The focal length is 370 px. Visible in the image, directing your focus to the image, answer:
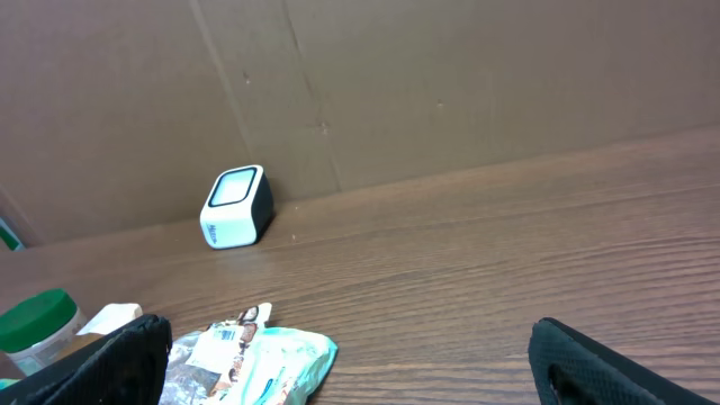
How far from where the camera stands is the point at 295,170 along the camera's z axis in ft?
2.203

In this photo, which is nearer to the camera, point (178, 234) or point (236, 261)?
point (236, 261)

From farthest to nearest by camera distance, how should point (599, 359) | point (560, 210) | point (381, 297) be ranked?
point (560, 210), point (381, 297), point (599, 359)

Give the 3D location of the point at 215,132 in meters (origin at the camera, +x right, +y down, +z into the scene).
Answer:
(-0.257, -0.125, 0.661)

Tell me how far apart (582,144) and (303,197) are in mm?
483

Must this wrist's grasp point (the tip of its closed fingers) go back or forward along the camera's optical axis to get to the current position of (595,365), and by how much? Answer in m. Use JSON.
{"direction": "back", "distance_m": 0.023}

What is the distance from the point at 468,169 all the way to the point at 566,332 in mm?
562

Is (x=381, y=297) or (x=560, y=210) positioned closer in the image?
(x=381, y=297)

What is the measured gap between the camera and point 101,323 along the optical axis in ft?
1.256

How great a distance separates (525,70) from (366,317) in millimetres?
431

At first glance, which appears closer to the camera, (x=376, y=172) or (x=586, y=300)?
(x=586, y=300)

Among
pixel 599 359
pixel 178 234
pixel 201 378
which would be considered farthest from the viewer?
pixel 178 234

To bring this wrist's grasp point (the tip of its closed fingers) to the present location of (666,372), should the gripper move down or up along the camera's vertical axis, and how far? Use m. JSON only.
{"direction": "down", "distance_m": 0.082}

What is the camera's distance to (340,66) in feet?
1.885

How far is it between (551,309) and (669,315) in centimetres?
8.2

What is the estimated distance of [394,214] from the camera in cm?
54.2

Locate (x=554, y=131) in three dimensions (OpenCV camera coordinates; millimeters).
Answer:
(312, -111, 575)

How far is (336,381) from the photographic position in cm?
30.4

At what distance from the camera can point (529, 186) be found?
0.518 m

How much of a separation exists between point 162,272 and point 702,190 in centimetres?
72.0

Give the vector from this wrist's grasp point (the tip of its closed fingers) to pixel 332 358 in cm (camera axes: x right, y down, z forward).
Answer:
(-2.1, 10.2, 22.1)

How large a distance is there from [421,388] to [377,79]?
448 mm

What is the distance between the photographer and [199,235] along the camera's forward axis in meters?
0.656

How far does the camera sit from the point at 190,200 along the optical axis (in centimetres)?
74.1

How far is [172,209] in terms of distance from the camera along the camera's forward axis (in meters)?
0.760

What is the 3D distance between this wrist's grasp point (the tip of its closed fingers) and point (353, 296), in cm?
31.0

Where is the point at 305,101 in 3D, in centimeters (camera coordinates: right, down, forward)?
(-8.6, -16.6, 61.0)
